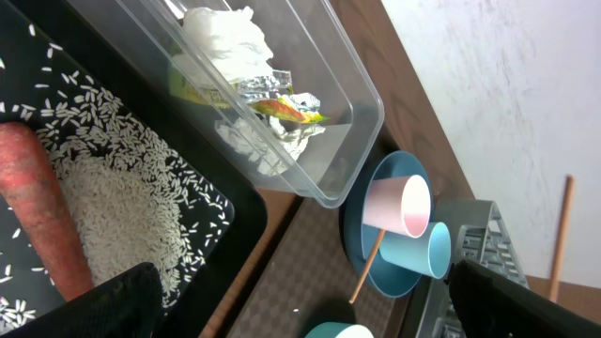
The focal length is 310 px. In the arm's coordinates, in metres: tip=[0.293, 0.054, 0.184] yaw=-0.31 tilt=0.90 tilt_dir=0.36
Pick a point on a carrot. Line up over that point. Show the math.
Carrot: at (30, 188)
Spot straight below the gripper: (124, 221)
Offset right in the picture ≈ -0.056 m
Offset up in the picture ≈ 0.025 m
Picture right, in the arm's axes = (cos(yaw), sin(yaw)) = (cos(-0.31), sin(-0.31)) = (0.952, -0.305)
Picture up, in the arm's axes = (-sin(yaw), cos(yaw)) = (0.305, 0.952)
Move = offset right * picture right + offset up * picture up = -0.056 * (0.952, -0.305) + 0.025 * (0.305, 0.952) = (-0.046, 0.041) m
Target = tip + move = (0.293, 0.054) + (-0.046, 0.041) = (0.247, 0.095) m
Length of the move = sqrt((-0.046)^2 + 0.041^2) = 0.062 m
Lined up before the move (within 0.02 m)? 0.062 >= 0.02, so no
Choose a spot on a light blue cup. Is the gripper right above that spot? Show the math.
Light blue cup: at (420, 253)
Spot straight below the gripper: (124, 221)
Offset right in the picture ≈ 0.326 m
Offset up in the picture ≈ -0.058 m
Picture right, in the arm's axes = (cos(yaw), sin(yaw)) = (cos(-0.31), sin(-0.31)) = (0.952, -0.305)
Picture up, in the arm's axes = (-sin(yaw), cos(yaw)) = (0.305, 0.952)
Move = offset right * picture right + offset up * picture up = 0.326 * (0.952, -0.305) + (-0.058) * (0.305, 0.952) = (0.293, -0.155) m
Target = tip + move = (0.293, 0.054) + (0.293, -0.155) = (0.586, -0.101) m
Length of the move = sqrt(0.293^2 + (-0.155)^2) = 0.331 m
Lined up (within 0.02 m)? 0.331 >= 0.02, so no
